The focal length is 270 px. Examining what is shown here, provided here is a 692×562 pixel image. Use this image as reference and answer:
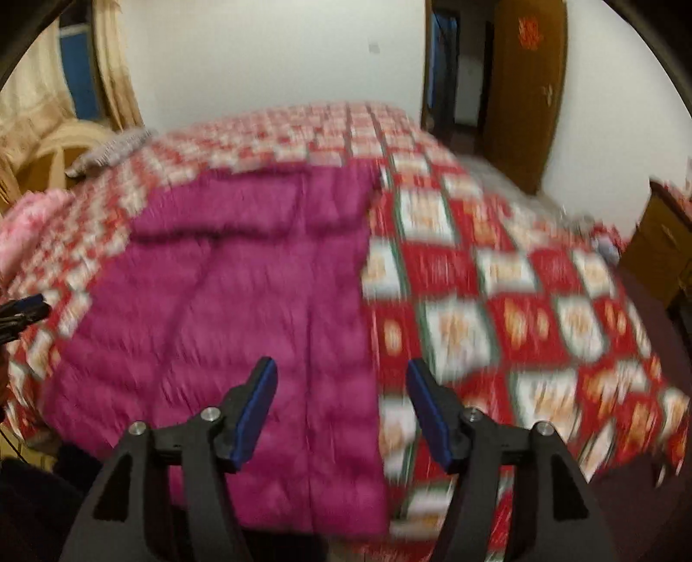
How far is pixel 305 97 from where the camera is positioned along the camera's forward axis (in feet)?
5.86

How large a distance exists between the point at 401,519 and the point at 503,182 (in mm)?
2588

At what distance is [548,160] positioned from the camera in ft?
4.79

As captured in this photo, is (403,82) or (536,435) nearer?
(536,435)

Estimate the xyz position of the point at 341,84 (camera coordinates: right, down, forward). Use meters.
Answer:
(0.026, -1.779, 1.727)

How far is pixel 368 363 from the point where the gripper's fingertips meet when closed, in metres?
0.10

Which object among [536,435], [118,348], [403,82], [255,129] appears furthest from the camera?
[403,82]

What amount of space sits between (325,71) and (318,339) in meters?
2.35

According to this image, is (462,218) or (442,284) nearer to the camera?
(442,284)

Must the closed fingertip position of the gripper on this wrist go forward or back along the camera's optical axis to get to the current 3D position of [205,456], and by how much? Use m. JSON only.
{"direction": "back", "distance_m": 0.072}

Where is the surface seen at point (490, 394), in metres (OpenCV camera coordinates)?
(0.139, 0.091, 0.202)

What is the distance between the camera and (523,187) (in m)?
1.79

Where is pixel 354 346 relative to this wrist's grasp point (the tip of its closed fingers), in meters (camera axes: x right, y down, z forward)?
(0.013, 0.011, 0.109)

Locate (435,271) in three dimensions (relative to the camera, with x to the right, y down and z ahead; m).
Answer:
(0.119, -0.029, 0.309)

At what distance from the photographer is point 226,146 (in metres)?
0.68

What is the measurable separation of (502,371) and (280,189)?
40.8 cm

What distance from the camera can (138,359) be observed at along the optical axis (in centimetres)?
22.4

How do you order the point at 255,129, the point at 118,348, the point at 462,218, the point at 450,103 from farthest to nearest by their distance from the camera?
the point at 450,103 → the point at 255,129 → the point at 462,218 → the point at 118,348

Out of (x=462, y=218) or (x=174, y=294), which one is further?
(x=462, y=218)

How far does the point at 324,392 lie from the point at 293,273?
141mm

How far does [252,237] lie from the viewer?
1.119 ft

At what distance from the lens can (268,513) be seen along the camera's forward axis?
0.15 m

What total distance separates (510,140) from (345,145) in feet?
7.31

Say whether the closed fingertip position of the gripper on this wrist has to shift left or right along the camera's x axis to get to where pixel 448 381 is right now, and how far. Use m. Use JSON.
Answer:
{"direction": "right", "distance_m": 0.100}

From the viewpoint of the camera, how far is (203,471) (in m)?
0.05

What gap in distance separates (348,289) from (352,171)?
0.917 feet

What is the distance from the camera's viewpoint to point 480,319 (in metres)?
0.26
